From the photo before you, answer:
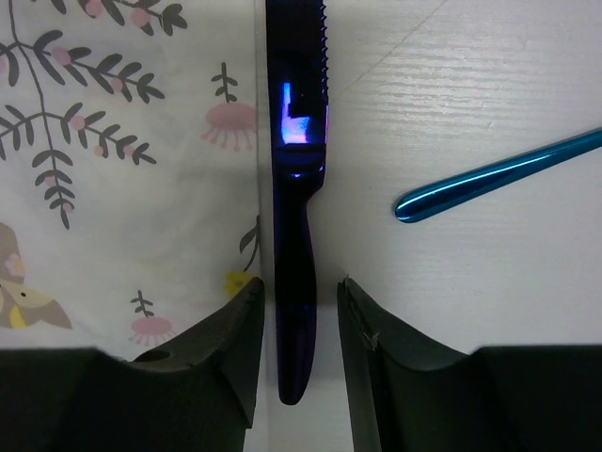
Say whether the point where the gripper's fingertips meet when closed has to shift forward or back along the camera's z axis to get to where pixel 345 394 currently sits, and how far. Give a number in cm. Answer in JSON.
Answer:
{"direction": "forward", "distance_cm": 2.0}

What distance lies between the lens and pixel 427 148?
5.06 inches

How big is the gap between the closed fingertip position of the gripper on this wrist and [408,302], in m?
0.044

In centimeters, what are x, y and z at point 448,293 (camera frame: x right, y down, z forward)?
(5.7, 2.6, 14.8)

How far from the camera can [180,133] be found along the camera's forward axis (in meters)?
0.131

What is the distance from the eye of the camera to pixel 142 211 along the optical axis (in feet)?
0.465

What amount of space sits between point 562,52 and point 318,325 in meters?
0.129

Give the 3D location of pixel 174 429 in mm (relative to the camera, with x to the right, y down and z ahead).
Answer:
(-20, 31, 56)

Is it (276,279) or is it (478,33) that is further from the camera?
(276,279)

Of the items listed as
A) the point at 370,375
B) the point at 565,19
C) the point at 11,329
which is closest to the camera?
the point at 370,375

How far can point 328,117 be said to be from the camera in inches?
4.98

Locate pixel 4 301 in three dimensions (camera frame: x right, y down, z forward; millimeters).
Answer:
(-132, 32, 160)

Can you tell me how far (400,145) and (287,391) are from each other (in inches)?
4.45

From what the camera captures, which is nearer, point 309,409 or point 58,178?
point 58,178

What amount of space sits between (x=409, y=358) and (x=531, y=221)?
0.096 meters

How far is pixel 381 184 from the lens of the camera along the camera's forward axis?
0.439 ft

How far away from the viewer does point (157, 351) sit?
0.254ft

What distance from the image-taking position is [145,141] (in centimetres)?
13.2

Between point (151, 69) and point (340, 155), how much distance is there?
7.1 centimetres

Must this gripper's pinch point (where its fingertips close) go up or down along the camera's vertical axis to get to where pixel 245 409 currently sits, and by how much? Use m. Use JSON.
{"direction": "down", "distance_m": 0.025}

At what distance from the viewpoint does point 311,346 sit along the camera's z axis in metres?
0.154

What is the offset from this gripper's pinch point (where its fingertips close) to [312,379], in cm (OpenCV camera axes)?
(0.5, 4.5, 1.8)

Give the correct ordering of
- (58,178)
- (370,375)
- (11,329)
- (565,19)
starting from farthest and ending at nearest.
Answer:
(11,329)
(58,178)
(565,19)
(370,375)

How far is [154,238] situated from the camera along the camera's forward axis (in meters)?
0.145

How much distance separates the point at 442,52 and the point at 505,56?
0.066 feet

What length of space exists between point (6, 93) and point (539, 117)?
0.184 meters

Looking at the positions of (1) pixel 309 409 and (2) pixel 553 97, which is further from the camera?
(1) pixel 309 409
